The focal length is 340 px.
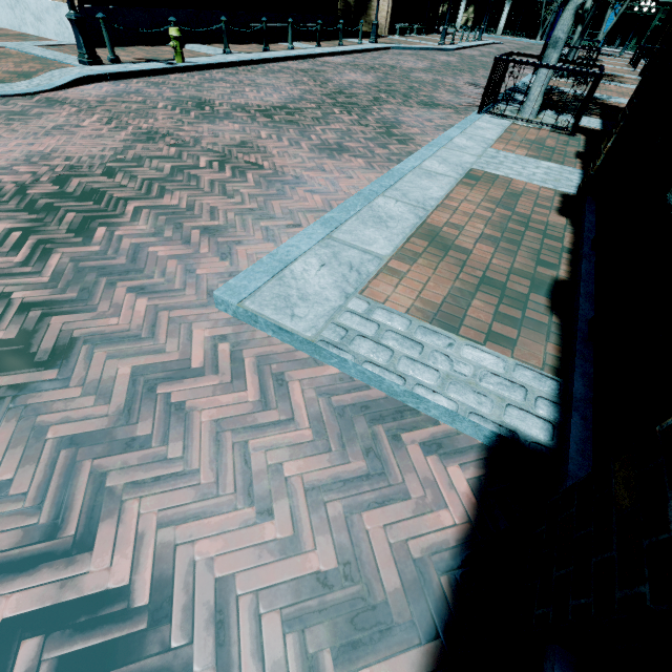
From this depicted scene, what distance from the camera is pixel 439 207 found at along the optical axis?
13.0 feet

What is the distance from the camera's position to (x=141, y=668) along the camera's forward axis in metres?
1.22

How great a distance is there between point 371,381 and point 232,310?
1158 millimetres

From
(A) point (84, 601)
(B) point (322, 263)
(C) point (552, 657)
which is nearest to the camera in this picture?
(C) point (552, 657)

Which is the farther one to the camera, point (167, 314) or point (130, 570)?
point (167, 314)

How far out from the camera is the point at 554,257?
3.37 m

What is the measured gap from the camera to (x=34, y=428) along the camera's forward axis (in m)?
1.82

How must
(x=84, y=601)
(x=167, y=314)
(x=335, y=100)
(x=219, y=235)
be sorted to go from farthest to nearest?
(x=335, y=100) → (x=219, y=235) → (x=167, y=314) → (x=84, y=601)

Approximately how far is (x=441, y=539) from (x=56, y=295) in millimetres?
3069

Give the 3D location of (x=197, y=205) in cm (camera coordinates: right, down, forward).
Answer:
(-154, -146, 376)

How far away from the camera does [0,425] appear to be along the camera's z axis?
5.94ft

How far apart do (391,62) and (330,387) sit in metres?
16.9

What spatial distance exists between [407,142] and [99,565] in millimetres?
6940

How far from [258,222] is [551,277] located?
2.95 meters

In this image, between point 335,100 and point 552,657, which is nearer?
point 552,657

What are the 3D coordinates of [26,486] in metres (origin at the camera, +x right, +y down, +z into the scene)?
(-1.48, 0.72, 1.61)

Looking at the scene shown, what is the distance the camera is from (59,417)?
6.13 feet

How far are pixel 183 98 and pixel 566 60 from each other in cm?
865

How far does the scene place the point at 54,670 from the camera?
120 cm

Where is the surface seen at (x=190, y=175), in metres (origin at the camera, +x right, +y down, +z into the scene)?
(-1.86, -2.05, 4.30)

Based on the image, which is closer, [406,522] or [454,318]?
[406,522]

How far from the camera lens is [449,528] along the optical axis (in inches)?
64.4

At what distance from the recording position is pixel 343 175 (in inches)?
186
